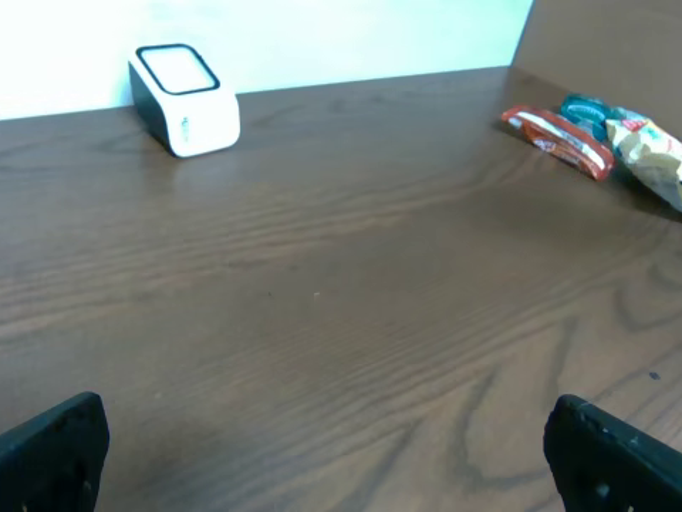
I need the length of the packet @ x=561, y=140.
=> close to 16.0 cm
distance from camera to the packet @ x=561, y=140?
=> About 61.5 cm from the camera.
